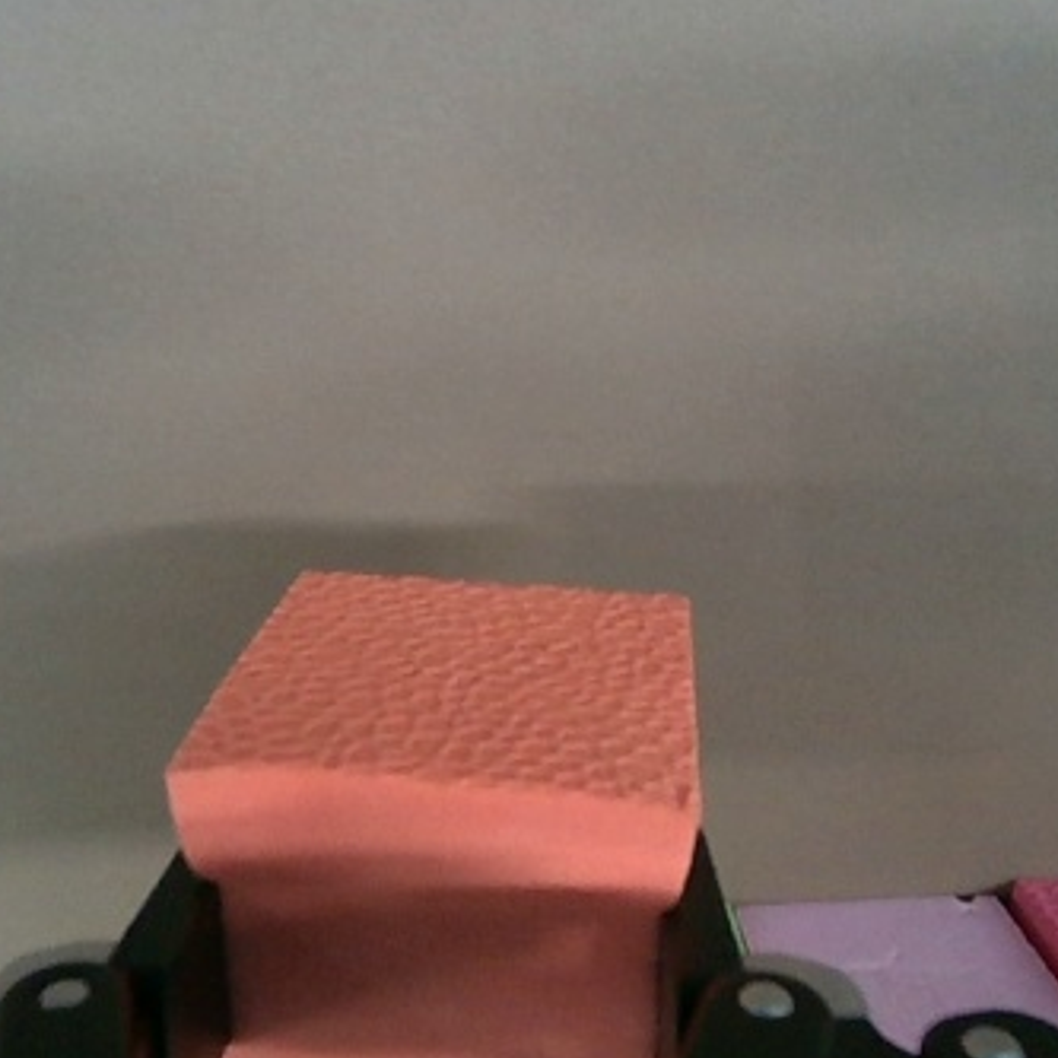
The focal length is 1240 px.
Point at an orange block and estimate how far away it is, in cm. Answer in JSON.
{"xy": [433, 789], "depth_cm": 12.9}
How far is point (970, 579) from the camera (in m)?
0.252
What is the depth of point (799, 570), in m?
0.248
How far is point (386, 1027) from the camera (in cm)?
13.8
